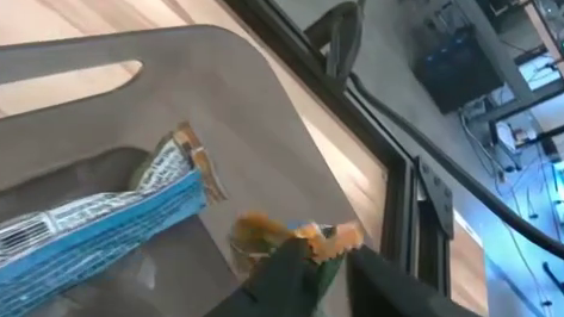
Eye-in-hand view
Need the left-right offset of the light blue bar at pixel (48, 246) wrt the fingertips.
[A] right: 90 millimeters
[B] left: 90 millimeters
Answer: B
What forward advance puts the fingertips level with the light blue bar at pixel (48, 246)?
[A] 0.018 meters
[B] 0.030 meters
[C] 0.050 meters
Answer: A
